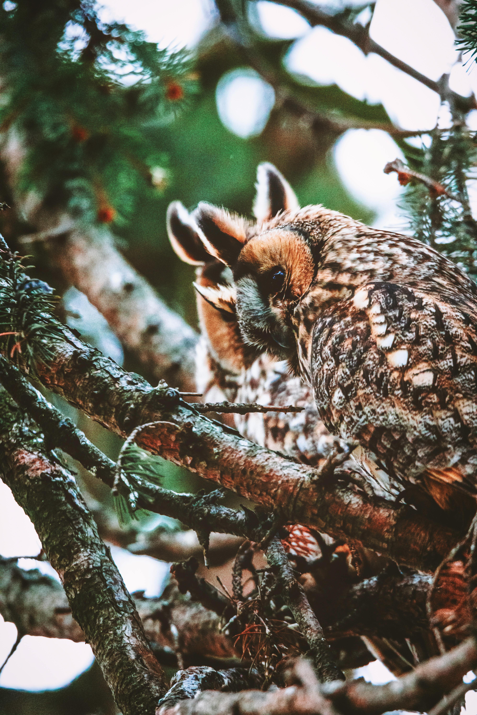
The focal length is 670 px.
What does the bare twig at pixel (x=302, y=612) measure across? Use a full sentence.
In reality, the bare twig at pixel (x=302, y=612) is 1.1 cm wide.
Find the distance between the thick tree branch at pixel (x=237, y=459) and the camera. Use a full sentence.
In camera coordinates, the thick tree branch at pixel (x=237, y=459) has a depth of 40.6 cm.
